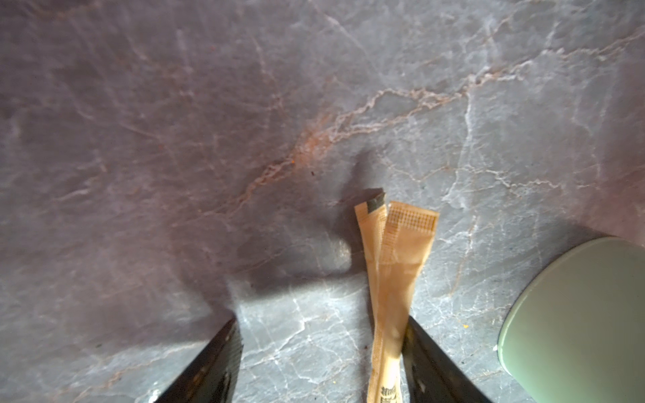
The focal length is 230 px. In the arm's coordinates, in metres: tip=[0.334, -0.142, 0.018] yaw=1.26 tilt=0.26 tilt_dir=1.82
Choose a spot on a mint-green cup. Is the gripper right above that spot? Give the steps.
Mint-green cup: pixel (572, 336)
Where the gripper would land: (316, 313)
Gap right in the image ≈ 0.117 m
Gap up in the image ≈ -0.013 m
Image right, in the arm's axes = (cos(yaw), sin(yaw)) = (cos(1.26), sin(1.26)) = (0.306, 0.952)
Image up, in the arm's axes = (-sin(yaw), cos(yaw)) = (-0.952, 0.306)
Move = gap right × image right + gap up × image up = 0.117 × (0.306, 0.952) + (-0.013) × (-0.952, 0.306) = (0.048, 0.107) m
Target = tip + move = (0.334, -0.142) + (0.048, 0.107) = (0.382, -0.035) m
Length of the move = √(0.048² + 0.107²) = 0.117 m
Lined up (within 0.02 m)? 0.117 ≥ 0.02, so no
